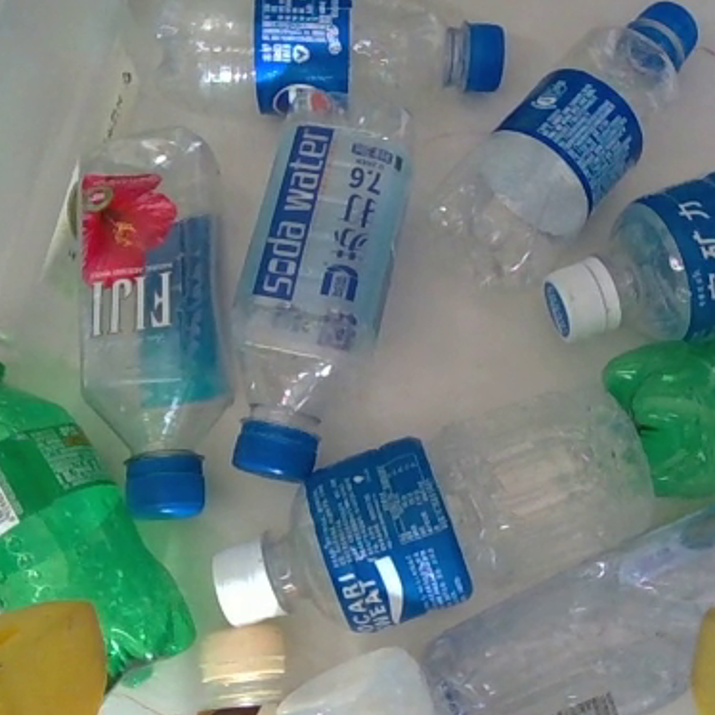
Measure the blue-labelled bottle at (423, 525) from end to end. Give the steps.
Physical span ≈ 16.0 cm
Edges: (217, 591), (642, 457)
Apparent span = √((642 - 217)² + (591 - 457)²) = 446 px
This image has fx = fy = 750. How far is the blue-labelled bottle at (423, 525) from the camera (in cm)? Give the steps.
Depth = focal length × physical span / apparent span = 750 × 16.0 / 446 = 26.9 cm
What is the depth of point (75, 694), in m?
0.088
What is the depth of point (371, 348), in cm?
30.9
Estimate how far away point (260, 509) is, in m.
0.322
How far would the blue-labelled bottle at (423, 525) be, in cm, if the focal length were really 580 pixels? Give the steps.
Depth = focal length × physical span / apparent span = 580 × 16.0 / 446 = 20.8 cm
